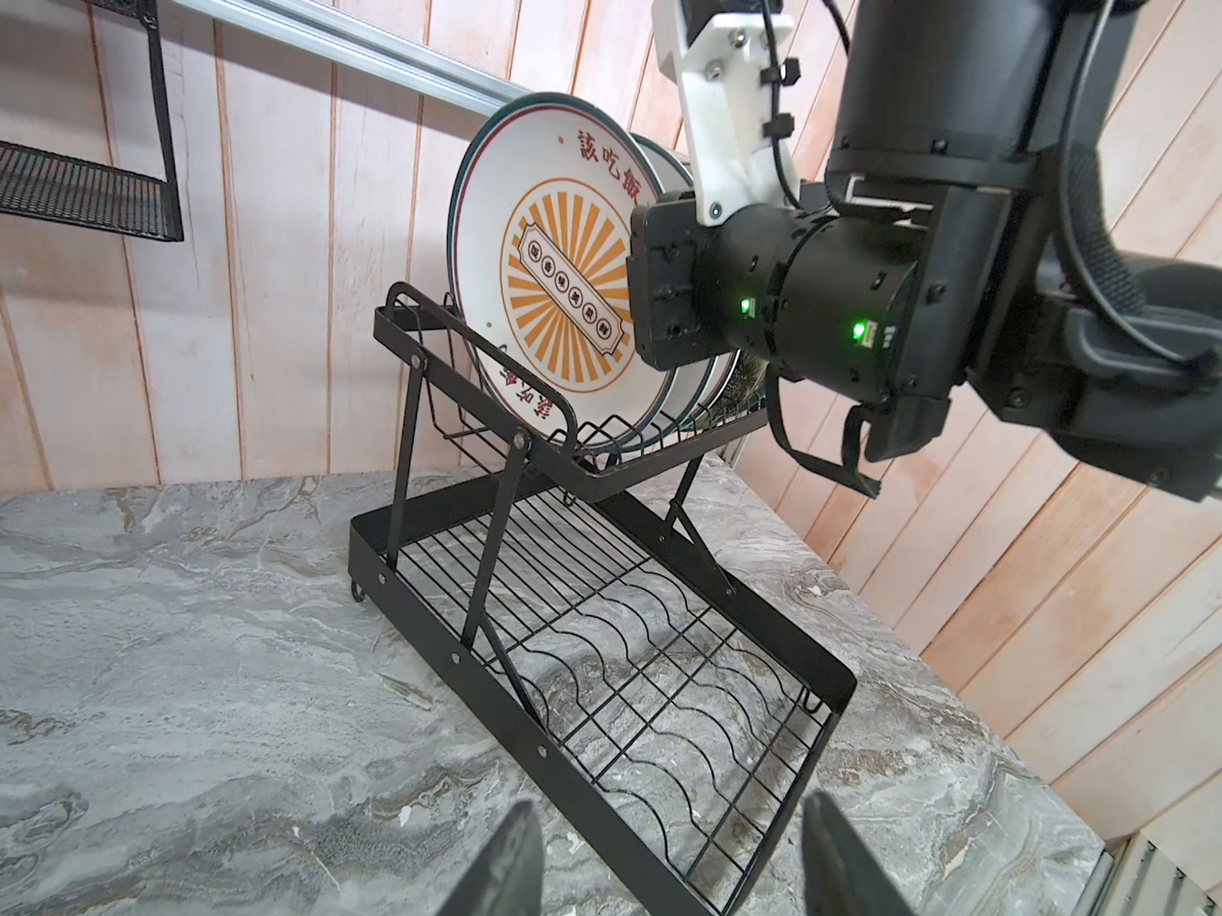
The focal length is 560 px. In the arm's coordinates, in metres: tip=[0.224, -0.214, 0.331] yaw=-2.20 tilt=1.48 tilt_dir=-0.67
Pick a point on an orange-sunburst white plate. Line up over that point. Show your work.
Orange-sunburst white plate: pixel (557, 173)
Where the gripper would land: below the image
Offset right in the image ≈ -0.086 m
Offset up in the image ≈ 0.347 m
Image right, in the arm's axes = (cos(yaw), sin(yaw)) = (cos(-2.20), sin(-2.20)) = (-0.589, -0.808)
Image up, in the arm's axes = (-sin(yaw), cos(yaw)) = (0.808, -0.589)
Move = offset right * image right + offset up * image up = -0.086 * (-0.589, -0.808) + 0.347 * (0.808, -0.589) = (0.331, -0.135) m
New position = tip + move = (0.224, -0.214) + (0.331, -0.135) = (0.555, -0.349) m
Distance to move = sqrt(0.331^2 + (-0.135)^2) = 0.357 m
Lined up before the move (within 0.02 m)? 0.357 >= 0.02, so no
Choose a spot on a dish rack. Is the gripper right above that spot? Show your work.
Dish rack: pixel (662, 698)
Where the gripper would land: below the image
Offset right in the image ≈ 0.103 m
Offset up in the image ≈ 0.300 m
Image right, in the arm's axes = (cos(yaw), sin(yaw)) = (cos(-2.20), sin(-2.20)) = (-0.589, -0.808)
Image up, in the arm's axes = (-sin(yaw), cos(yaw)) = (0.808, -0.589)
Move = offset right * image right + offset up * image up = 0.103 * (-0.589, -0.808) + 0.300 * (0.808, -0.589) = (0.182, -0.260) m
New position = tip + move = (0.224, -0.214) + (0.182, -0.260) = (0.406, -0.474) m
Distance to move = sqrt(0.182^2 + (-0.260)^2) = 0.317 m
Lined up (within 0.02 m)? 0.317 >= 0.02, so no
